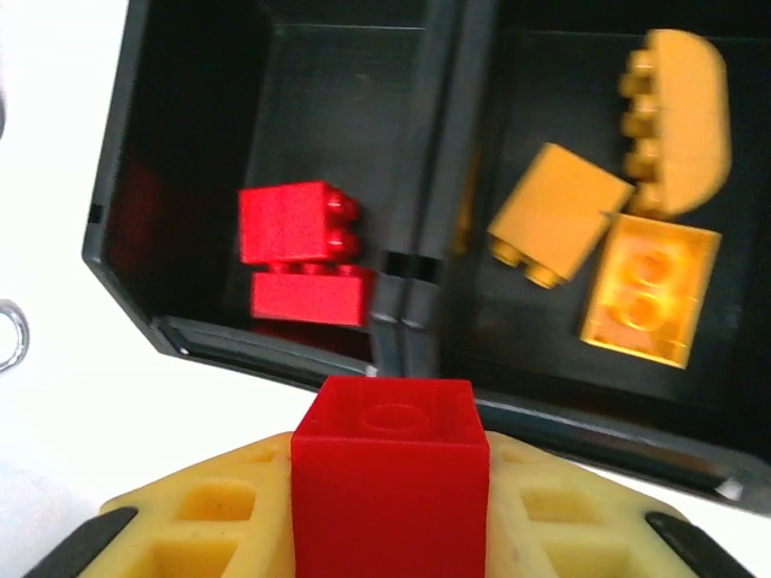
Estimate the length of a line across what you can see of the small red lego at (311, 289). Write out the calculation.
True span ~ 2.4 cm
Edge pixels: (309, 322), (314, 264)
Span in pixels = sqrt((314 - 309)**2 + (322 - 264)**2) = 58 px
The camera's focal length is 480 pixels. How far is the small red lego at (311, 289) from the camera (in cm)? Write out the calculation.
Depth = focal length * true span / span in pixels = 480 * 2.4 / 58 = 19.9 cm
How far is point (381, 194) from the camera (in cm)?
21.7
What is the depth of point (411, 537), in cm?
7.1
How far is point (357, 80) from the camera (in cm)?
22.4
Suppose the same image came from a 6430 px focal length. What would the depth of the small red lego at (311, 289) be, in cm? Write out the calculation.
Depth = focal length * true span / span in pixels = 6430 * 2.4 / 58 = 266.1 cm
